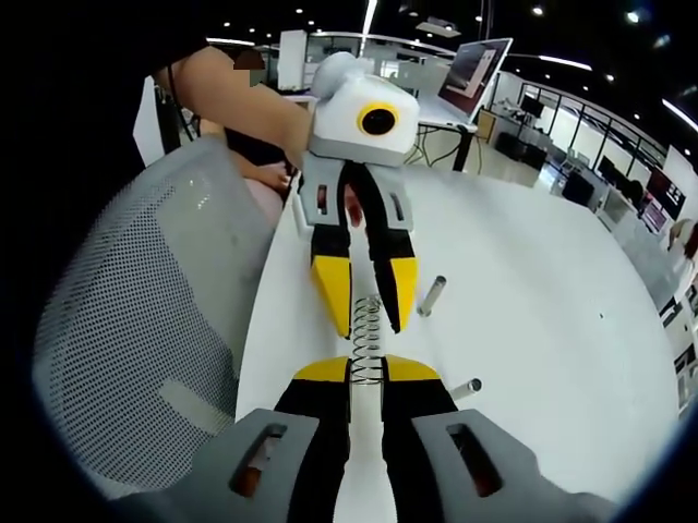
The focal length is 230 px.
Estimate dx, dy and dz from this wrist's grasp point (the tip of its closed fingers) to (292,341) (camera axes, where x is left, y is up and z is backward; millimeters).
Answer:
(70, -22, -88)

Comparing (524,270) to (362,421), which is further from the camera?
(524,270)

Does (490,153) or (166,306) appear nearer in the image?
(166,306)

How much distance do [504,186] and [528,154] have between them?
4658mm

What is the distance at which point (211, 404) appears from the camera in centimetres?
15.4

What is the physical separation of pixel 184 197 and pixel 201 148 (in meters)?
0.068

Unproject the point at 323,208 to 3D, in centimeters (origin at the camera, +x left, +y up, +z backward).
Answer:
(2.3, 3.2, -14.8)

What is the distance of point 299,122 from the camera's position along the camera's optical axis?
0.672 feet

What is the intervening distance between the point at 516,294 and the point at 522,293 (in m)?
0.017

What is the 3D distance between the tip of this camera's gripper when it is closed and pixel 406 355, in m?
0.105

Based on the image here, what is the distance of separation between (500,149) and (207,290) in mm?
5353

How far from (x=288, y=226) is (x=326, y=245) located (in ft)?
0.732

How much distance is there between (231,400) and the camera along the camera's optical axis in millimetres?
181

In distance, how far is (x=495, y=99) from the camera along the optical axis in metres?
3.614

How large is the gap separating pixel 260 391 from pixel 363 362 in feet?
0.405

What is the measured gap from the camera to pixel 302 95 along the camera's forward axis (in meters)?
1.556

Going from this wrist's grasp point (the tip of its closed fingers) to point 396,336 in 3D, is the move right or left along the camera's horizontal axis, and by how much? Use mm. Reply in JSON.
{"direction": "right", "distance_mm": 35}

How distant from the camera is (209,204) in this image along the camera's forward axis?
216 millimetres

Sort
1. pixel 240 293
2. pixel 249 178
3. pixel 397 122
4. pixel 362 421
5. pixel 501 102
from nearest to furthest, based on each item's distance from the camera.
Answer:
pixel 397 122, pixel 362 421, pixel 240 293, pixel 249 178, pixel 501 102

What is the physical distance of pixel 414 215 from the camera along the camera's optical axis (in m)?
0.391

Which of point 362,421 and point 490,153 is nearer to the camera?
point 362,421

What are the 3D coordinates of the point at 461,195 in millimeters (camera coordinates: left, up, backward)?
(-234, 142, -476)

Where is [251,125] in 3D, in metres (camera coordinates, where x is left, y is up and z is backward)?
(0.128, 0.158, -0.222)

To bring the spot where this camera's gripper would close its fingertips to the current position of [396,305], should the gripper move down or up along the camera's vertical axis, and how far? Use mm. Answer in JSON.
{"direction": "up", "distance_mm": 32}

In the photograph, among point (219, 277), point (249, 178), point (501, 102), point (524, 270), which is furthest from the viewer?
point (501, 102)

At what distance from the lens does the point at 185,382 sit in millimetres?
140

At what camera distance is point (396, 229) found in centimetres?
15.9
